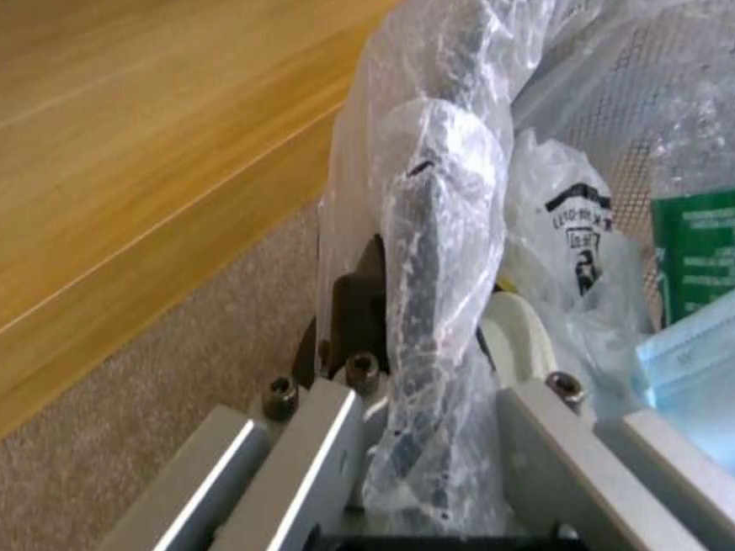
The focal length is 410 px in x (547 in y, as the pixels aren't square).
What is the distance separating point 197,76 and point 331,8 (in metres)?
0.165

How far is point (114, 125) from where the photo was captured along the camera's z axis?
12.86 inches

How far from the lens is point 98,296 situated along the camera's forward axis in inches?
11.11

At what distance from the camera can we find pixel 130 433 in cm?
30.9

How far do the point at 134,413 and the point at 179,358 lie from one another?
0.149 feet

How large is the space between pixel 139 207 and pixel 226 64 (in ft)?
0.474

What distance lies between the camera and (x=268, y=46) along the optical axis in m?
0.404

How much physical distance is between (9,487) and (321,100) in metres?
0.337

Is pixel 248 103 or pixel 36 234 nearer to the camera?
pixel 36 234

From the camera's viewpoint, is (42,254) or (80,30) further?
(80,30)

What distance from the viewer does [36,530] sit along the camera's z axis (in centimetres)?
27.4

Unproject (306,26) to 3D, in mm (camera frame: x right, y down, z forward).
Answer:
(-64, -197, 429)

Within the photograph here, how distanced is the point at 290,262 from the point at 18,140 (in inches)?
8.80

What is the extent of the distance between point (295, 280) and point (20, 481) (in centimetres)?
23.3

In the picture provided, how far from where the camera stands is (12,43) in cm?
33.1

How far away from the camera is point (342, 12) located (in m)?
0.454

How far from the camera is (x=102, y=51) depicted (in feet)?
1.162

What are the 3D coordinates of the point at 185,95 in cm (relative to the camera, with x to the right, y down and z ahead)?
(-16.2, -12.0, 35.7)

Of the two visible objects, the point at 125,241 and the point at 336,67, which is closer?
the point at 125,241

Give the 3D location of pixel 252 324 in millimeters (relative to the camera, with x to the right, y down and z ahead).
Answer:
(-102, 32, 361)

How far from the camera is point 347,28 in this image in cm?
44.7
